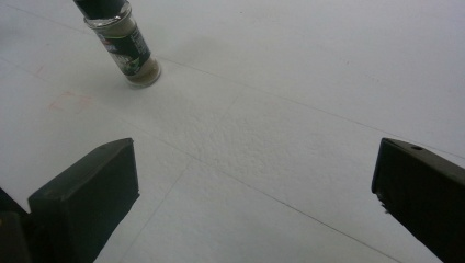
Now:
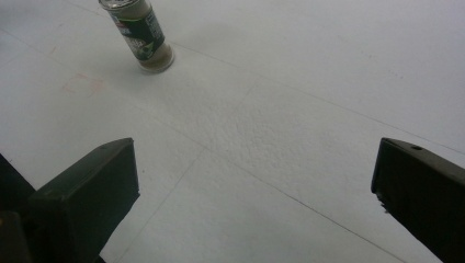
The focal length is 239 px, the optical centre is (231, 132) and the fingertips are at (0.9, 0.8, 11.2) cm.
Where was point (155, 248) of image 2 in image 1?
[147, 259]
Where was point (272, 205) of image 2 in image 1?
[261, 210]
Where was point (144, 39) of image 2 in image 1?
[131, 55]
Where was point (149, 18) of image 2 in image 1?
[134, 34]
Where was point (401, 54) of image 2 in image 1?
[377, 59]
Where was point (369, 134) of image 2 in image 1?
[350, 136]
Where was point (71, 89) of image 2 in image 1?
[59, 106]
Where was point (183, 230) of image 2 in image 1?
[175, 240]
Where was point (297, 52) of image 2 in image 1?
[279, 61]
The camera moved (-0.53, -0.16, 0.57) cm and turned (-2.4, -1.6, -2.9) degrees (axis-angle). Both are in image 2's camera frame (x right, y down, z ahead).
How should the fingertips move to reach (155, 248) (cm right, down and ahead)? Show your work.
Same point in image 1: (147, 259)
Lens distortion: small
Corrected for the turn = (147, 259) rotated by (2.4, 1.6, 2.9) degrees = (150, 241)
Shift in y = 241 - 248 = -7 px, too small to triangulate
Estimated depth ≈ 16.5 cm
Right of the camera = (x - centre x) · depth / focal length = (155 - 231) · 16.5 / 239 = -5.2 cm
Down from the camera = (y - centre y) · depth / focal length = (248 - 132) · 16.5 / 239 = 8.0 cm
From the fingertips = (right, down, depth) - fingertips = (-5.2, 8.0, 16.5) - (0.9, 0.8, 11.2) = (-6.1, 7.2, 5.3) cm
Would the fingertips close on that exact spot? no
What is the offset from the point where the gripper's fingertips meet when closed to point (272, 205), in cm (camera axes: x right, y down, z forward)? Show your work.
Same point in image 1: (261, 210)
Lens distortion: small
Corrected for the turn = (261, 210) rotated by (2.4, 1.6, 2.9) degrees = (264, 201)
Shift in x = 264 - 272 = -8 px, too small to triangulate
Estimated depth ≈ 17.0 cm
Right of the camera = (x - centre x) · depth / focal length = (272 - 231) · 17.0 / 239 = 2.9 cm
Down from the camera = (y - centre y) · depth / focal length = (205 - 132) · 17.0 / 239 = 5.2 cm
From the fingertips = (right, down, depth) - fingertips = (2.9, 5.2, 17.0) - (0.9, 0.8, 11.2) = (2.0, 4.4, 5.8) cm
Would the fingertips close on that exact spot? no
